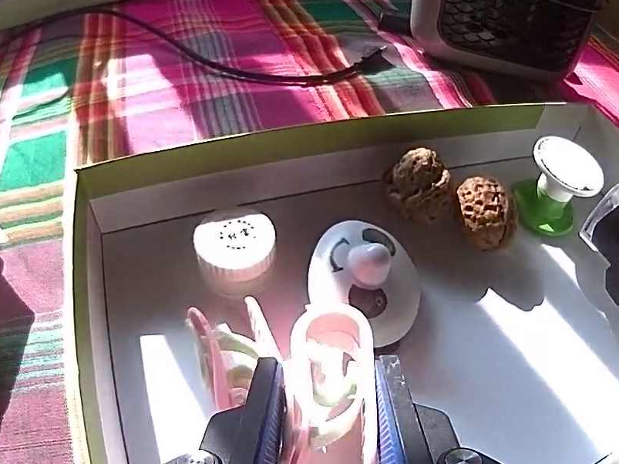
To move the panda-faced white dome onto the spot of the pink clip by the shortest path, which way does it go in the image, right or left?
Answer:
Left
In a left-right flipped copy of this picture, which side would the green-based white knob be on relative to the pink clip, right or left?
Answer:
Left
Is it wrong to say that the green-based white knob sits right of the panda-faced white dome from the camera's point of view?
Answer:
No
